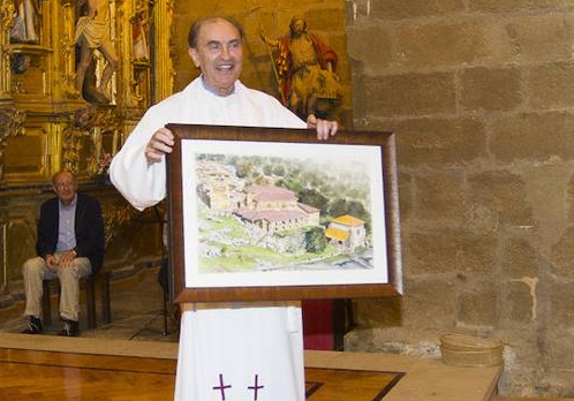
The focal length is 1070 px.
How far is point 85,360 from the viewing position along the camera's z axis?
6415 millimetres

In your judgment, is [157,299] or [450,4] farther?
[157,299]

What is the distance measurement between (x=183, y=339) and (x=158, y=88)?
28.7ft

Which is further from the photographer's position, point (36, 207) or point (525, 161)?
point (36, 207)

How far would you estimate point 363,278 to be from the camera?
3.88 meters

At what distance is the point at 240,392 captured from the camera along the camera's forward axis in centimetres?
382

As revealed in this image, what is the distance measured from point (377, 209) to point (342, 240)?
197mm

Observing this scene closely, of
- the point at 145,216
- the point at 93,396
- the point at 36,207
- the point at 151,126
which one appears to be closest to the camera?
the point at 151,126

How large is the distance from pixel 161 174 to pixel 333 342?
348 cm

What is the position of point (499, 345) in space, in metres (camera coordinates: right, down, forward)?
(1.18, 0.81, 6.18)

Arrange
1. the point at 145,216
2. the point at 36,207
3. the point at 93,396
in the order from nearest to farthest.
the point at 93,396, the point at 36,207, the point at 145,216

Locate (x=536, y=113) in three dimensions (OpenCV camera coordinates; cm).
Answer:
(138, -49, 618)

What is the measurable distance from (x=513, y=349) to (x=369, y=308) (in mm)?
926

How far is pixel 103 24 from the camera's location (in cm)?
1111

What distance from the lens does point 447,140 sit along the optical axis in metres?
6.40

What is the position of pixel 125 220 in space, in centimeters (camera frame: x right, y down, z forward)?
(-175, 22, 1142)

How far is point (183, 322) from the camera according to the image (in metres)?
3.85

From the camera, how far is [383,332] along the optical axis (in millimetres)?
6696

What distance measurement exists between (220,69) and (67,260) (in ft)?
15.9

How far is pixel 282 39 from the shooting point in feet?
40.5

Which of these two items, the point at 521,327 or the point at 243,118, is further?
the point at 521,327

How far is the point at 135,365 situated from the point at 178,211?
9.72ft

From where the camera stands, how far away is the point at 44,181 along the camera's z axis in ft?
32.7
